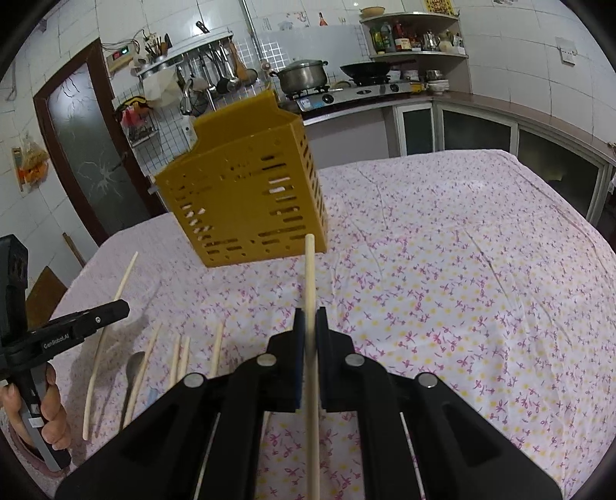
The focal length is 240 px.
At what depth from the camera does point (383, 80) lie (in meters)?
1.04

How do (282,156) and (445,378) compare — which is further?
(282,156)

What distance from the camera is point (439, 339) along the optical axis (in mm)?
137

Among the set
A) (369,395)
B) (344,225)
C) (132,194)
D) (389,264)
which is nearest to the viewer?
(369,395)

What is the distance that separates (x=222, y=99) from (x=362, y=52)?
1077mm

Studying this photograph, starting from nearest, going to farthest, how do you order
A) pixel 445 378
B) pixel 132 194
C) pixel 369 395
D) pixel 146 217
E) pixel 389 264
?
pixel 369 395
pixel 445 378
pixel 389 264
pixel 132 194
pixel 146 217

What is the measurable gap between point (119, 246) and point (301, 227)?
494mm

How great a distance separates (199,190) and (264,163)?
0.07 meters

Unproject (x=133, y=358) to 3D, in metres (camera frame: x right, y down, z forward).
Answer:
(-0.189, 0.115, 0.184)

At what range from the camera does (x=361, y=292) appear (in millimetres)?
188

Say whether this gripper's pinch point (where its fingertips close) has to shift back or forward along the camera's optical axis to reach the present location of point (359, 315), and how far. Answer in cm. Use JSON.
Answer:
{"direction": "forward", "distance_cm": 4.3}

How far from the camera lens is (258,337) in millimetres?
180

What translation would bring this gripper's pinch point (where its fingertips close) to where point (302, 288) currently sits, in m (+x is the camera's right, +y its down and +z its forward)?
(-0.007, -0.005, 0.081)

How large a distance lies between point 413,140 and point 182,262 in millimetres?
1304

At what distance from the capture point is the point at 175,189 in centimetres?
20.6

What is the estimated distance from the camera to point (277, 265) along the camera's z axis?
0.799 feet

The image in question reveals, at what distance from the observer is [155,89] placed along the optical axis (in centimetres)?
81.8

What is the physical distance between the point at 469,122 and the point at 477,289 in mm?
1258

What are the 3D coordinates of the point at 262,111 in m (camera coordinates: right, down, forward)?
(-0.050, -0.153, 0.221)

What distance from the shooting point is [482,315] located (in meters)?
0.14

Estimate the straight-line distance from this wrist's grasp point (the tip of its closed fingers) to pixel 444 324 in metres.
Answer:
0.10

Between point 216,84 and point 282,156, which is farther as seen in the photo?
point 216,84

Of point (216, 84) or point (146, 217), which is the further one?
point (146, 217)

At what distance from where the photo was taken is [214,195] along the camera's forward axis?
8.22 inches

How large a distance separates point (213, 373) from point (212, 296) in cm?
8.9

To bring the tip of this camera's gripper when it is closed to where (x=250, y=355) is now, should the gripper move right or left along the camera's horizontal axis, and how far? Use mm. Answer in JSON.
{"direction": "left", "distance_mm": 46}

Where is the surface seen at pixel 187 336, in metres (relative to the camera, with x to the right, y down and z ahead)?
(-0.115, 0.080, 0.195)
